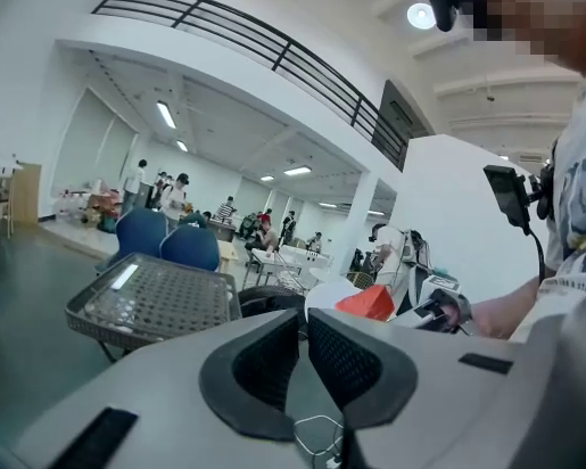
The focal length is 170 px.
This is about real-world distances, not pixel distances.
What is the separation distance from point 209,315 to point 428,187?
150.11 inches

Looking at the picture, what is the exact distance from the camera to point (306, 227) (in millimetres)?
6251

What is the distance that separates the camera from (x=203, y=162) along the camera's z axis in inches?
202.65

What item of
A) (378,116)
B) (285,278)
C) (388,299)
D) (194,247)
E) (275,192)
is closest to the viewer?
(388,299)

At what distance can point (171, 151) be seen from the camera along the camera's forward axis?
183.45 inches

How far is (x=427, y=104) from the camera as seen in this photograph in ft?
10.61

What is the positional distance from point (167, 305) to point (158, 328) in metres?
0.14

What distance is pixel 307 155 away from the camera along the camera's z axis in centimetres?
360.2

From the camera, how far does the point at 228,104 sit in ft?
7.63

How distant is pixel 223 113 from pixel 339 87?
2.12m

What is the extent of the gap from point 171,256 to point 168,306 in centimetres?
68.3

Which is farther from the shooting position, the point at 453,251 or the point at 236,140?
the point at 236,140

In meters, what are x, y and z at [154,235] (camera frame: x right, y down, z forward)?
(-1.104, 0.016, 1.161)

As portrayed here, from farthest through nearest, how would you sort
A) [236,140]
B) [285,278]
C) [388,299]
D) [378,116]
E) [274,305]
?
1. [236,140]
2. [378,116]
3. [285,278]
4. [274,305]
5. [388,299]

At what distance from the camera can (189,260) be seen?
3.859ft

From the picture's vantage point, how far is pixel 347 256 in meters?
2.84

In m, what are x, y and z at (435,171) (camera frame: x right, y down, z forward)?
(2.761, -1.200, 2.629)

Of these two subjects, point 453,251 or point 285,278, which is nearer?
point 285,278

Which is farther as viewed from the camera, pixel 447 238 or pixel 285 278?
pixel 447 238

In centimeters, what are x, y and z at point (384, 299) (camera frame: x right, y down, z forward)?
(11.1, 8.2, 19.1)

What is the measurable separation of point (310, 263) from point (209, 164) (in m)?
4.69

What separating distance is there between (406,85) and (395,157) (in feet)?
6.23

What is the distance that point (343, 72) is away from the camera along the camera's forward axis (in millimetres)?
2273
